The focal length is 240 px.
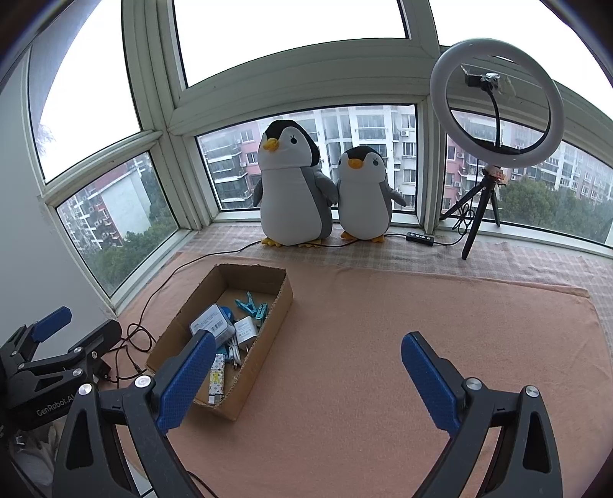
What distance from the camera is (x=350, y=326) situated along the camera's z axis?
1.244 feet

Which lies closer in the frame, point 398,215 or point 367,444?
point 367,444

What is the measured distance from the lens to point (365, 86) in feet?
1.20

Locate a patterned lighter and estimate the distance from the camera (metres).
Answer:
[216, 379], 0.308 metres

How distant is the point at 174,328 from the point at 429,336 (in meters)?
0.43

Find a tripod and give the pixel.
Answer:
(496, 103)

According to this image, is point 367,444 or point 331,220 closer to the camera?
point 367,444

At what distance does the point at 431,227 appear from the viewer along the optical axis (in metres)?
0.53

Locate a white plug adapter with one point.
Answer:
(245,330)

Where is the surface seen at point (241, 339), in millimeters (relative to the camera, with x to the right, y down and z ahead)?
(-106, 118, 357)

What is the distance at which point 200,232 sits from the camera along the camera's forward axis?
0.75 meters

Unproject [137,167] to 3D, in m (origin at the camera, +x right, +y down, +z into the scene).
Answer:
(-0.528, -0.306, 0.545)

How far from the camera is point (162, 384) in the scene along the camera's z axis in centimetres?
6.5

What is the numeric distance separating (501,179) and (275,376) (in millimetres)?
567

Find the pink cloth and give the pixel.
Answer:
[421, 325]

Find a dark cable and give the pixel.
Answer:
[153, 295]

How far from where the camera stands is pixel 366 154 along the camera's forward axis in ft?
1.41

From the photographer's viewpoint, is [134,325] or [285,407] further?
[134,325]

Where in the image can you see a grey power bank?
[210,325]

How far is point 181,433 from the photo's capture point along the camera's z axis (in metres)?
0.26

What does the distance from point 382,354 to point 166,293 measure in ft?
1.70

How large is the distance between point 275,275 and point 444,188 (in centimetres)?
44.6

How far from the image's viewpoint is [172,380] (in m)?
0.07
